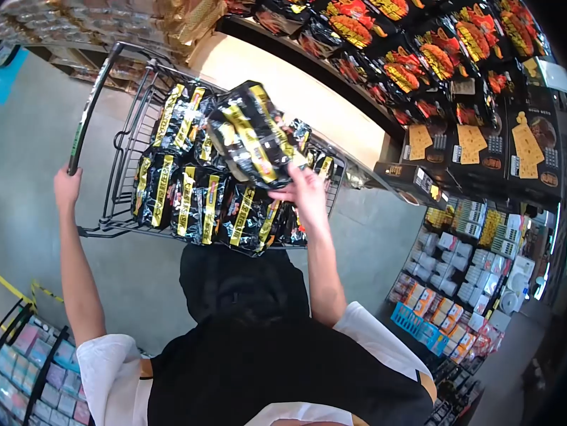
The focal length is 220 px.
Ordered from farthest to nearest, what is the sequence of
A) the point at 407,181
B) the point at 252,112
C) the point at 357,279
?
the point at 357,279 > the point at 407,181 > the point at 252,112

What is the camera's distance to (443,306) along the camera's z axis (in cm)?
152.3

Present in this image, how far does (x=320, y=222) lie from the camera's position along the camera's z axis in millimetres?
388

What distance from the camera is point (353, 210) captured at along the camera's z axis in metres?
1.681

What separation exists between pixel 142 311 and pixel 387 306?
7.838 ft

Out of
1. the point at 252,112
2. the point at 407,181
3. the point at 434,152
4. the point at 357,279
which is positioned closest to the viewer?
the point at 252,112

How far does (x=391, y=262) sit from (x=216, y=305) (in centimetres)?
211.0

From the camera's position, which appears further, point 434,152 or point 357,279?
point 357,279

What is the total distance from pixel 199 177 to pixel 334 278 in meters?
0.394

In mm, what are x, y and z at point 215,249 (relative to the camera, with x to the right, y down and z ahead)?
(-189, 103, 583)

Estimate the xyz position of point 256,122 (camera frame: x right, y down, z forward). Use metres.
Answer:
(-0.046, -0.164, 0.370)

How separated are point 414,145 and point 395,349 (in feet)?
2.299

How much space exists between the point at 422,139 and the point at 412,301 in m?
1.865

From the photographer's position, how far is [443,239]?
5.948 ft

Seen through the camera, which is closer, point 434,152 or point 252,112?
point 252,112

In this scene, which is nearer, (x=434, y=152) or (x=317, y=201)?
(x=317, y=201)

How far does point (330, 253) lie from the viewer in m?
0.397

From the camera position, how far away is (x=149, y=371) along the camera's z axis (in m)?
0.202

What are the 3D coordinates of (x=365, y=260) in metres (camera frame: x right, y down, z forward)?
(0.740, 0.424, 1.837)

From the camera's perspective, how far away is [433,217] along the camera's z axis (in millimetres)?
2024

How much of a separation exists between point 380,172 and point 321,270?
590 mm

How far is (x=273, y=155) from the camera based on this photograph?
39.2cm

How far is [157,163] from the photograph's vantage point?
48.1 cm
